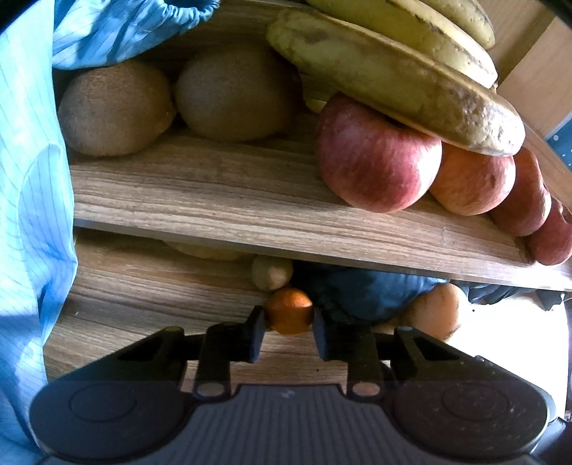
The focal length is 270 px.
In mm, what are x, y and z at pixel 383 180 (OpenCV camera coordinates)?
(36, -27, 95)

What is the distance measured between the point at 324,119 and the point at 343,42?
0.115 feet

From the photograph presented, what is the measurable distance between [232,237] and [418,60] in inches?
3.98

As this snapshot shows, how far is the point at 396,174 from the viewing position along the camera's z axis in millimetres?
93

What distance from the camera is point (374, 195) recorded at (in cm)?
10.2

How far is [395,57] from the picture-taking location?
0.06 metres

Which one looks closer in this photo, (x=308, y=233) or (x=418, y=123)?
(x=418, y=123)

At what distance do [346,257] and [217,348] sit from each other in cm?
7.2

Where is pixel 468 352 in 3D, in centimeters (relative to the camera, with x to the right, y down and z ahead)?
(16.6, 9.6, 19.1)

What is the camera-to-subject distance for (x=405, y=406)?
5.0 centimetres

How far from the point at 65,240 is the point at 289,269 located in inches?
5.11

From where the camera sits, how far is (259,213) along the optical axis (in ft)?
0.39

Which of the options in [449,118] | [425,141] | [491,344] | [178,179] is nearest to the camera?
[449,118]

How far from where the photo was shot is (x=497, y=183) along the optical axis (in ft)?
0.36

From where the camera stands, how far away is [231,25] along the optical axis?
0.285 feet

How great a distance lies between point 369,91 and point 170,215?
95 millimetres

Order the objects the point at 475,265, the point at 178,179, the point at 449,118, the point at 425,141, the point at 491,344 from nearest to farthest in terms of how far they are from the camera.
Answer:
1. the point at 449,118
2. the point at 425,141
3. the point at 178,179
4. the point at 475,265
5. the point at 491,344

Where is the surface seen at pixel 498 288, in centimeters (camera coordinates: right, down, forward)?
(20.5, 3.8, 19.8)

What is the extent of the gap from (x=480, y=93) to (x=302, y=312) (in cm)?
13.4

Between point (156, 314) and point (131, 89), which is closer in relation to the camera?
point (131, 89)

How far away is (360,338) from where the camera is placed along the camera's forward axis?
0.09m

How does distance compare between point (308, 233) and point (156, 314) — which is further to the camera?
point (156, 314)

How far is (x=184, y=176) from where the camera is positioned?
0.380ft
